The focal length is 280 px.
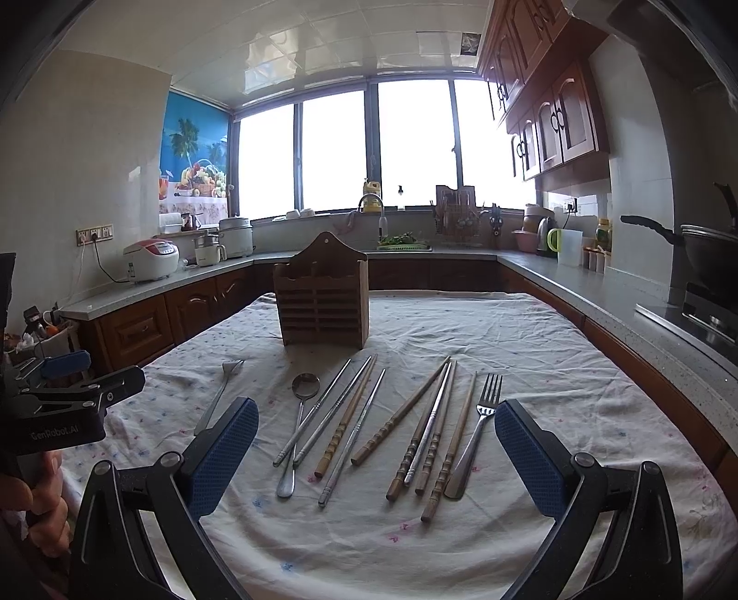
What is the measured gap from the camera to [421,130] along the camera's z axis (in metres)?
1.861

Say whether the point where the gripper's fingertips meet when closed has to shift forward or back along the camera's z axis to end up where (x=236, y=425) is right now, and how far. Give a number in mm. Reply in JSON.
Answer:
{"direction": "back", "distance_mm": 45}

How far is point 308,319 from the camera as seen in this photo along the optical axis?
45.1 cm

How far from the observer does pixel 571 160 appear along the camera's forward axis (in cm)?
84.0

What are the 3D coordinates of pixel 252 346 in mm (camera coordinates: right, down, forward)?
(-213, 52, 460)

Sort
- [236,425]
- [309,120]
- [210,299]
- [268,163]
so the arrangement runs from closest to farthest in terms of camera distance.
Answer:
[236,425] < [210,299] < [309,120] < [268,163]

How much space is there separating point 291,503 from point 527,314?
1.910 feet

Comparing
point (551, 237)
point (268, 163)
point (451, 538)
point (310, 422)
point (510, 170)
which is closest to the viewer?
point (451, 538)

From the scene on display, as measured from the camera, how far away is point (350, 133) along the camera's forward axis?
1972 millimetres

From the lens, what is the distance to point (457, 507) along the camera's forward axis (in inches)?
6.53

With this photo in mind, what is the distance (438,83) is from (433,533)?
259.9 centimetres

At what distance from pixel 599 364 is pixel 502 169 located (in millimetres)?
2019

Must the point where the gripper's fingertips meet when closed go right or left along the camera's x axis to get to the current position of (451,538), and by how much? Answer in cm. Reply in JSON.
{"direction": "right", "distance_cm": 4.9}

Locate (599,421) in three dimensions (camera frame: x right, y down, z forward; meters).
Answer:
(0.242, 0.112, 0.219)

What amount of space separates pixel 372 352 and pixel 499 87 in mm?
1846

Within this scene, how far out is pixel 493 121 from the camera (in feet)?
5.092

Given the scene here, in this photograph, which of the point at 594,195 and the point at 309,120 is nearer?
the point at 594,195

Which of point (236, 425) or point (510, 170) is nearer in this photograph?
point (236, 425)

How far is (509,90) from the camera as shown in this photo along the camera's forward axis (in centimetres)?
107.2

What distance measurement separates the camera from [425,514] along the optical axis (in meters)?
0.159

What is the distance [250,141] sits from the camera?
2109 millimetres

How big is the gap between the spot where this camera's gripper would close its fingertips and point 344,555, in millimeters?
116

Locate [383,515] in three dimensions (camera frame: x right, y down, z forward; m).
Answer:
(0.006, 0.140, 0.165)

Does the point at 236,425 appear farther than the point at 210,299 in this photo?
No

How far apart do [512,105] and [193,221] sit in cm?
222.0

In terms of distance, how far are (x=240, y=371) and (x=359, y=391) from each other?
0.184m

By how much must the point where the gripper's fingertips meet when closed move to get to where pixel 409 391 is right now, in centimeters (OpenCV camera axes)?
(3.9, 5.1, 19.7)
